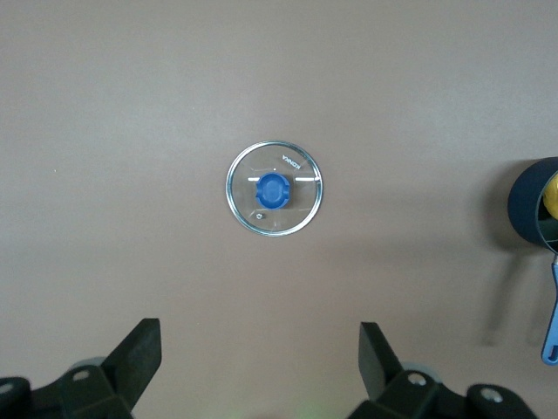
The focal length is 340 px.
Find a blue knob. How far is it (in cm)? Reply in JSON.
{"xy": [272, 187], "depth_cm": 55.5}
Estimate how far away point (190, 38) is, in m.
0.579
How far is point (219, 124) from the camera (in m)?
0.601
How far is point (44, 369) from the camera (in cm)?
69.2
